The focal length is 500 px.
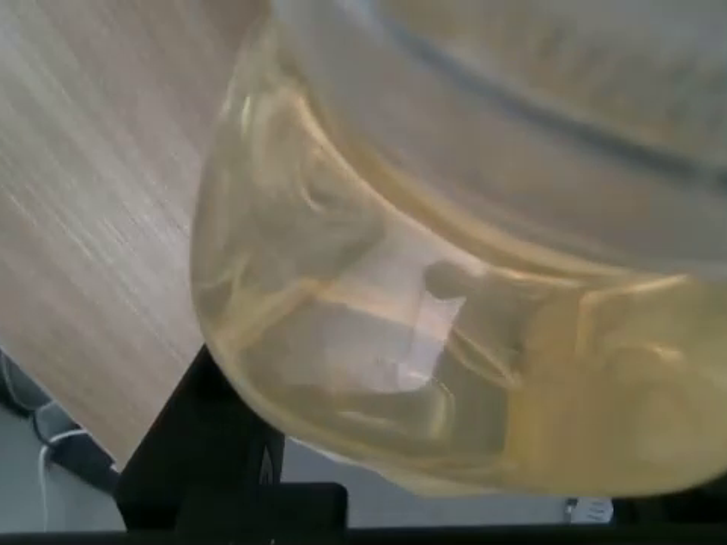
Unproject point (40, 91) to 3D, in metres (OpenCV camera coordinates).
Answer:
(-0.229, -0.129, 0.357)

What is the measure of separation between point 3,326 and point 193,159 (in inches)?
7.11

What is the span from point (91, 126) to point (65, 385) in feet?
0.619

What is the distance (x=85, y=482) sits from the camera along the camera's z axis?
955 mm

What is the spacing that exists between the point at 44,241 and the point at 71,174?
5.2cm

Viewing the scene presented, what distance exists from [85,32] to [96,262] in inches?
6.93

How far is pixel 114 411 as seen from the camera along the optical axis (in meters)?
0.359

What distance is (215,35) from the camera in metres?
0.440

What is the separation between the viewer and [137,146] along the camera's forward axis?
39.0 centimetres

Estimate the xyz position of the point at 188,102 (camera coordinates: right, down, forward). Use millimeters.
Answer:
(-146, -143, 418)

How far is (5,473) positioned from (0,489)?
0.028 meters

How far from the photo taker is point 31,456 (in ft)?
2.998

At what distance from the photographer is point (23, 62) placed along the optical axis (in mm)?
353

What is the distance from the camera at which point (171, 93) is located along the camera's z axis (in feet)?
1.348

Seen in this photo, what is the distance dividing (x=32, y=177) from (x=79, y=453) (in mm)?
752

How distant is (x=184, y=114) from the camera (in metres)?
0.414

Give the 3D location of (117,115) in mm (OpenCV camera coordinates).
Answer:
(-189, -121, 385)

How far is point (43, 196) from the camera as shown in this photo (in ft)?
1.149
